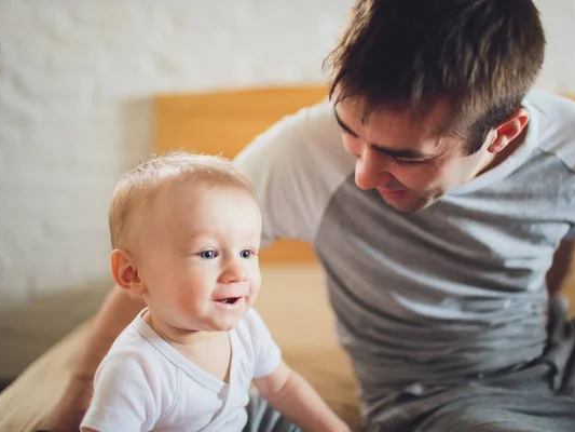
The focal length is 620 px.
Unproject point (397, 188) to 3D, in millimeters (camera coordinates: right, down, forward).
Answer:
(139, -35, 783)

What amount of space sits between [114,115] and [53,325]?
606 millimetres

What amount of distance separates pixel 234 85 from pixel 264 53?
0.11 m

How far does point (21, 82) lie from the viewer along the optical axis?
158 centimetres

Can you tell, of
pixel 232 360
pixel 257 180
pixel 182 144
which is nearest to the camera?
pixel 232 360

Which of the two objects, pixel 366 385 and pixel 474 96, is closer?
pixel 474 96

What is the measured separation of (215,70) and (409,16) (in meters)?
0.99

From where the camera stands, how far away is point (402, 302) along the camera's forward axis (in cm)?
88

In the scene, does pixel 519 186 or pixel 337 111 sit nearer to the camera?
pixel 337 111

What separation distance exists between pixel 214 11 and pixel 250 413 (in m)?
1.09

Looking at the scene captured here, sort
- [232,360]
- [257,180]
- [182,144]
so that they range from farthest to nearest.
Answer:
1. [182,144]
2. [257,180]
3. [232,360]

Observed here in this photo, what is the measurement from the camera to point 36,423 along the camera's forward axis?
2.68 ft

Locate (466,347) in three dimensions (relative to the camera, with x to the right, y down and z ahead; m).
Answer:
(0.26, 0.19, 0.91)

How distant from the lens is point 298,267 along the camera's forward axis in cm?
151

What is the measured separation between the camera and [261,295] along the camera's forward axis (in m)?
1.35

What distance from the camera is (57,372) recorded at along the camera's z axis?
1.03m

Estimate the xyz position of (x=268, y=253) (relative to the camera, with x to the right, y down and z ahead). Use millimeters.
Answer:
(-46, 89, 1491)

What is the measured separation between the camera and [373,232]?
2.89 ft

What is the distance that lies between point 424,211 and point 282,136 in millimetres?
225

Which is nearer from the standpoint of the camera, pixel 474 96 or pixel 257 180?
pixel 474 96

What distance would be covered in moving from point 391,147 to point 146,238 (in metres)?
0.29

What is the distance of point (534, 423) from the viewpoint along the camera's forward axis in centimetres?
80

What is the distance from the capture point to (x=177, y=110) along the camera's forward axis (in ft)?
5.07
